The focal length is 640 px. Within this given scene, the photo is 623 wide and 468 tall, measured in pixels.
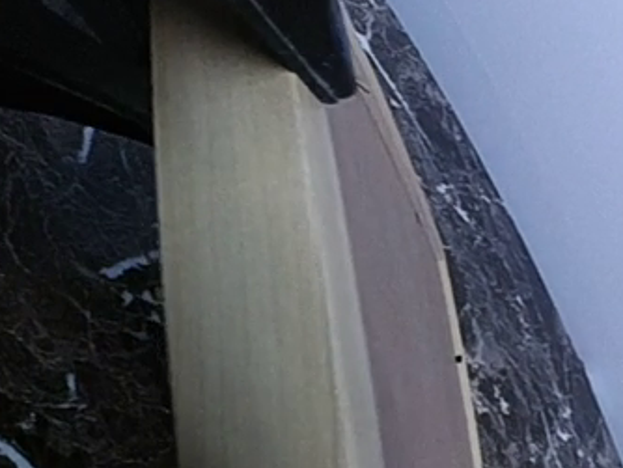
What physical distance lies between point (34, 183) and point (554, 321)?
0.489 metres

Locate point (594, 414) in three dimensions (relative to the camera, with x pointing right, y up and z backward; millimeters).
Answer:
(287, -176, -584)

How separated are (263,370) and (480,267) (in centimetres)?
44.7

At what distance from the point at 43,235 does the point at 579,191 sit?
483 mm

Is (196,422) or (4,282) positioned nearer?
(196,422)

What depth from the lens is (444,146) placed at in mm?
537

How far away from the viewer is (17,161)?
0.849 ft

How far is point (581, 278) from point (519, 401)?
0.178 metres

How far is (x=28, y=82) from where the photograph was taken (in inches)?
3.16

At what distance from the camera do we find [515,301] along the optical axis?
0.533 m

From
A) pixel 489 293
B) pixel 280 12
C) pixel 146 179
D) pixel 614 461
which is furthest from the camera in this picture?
pixel 614 461

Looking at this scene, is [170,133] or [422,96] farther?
[422,96]

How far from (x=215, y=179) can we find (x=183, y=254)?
0.038ft

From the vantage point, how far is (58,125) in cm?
27.9

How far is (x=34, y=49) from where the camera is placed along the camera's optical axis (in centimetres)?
7.9

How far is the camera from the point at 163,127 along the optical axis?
96 mm

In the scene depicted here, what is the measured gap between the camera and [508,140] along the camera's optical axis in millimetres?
586

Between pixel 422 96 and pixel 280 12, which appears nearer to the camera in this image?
pixel 280 12

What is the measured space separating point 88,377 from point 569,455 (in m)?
0.447

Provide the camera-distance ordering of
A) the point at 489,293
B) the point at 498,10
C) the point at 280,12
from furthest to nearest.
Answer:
1. the point at 498,10
2. the point at 489,293
3. the point at 280,12

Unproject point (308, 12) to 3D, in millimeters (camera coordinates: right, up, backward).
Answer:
(0, 29, -79)

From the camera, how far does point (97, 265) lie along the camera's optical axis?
0.882 feet

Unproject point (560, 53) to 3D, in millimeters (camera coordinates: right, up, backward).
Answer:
(222, 164, -528)
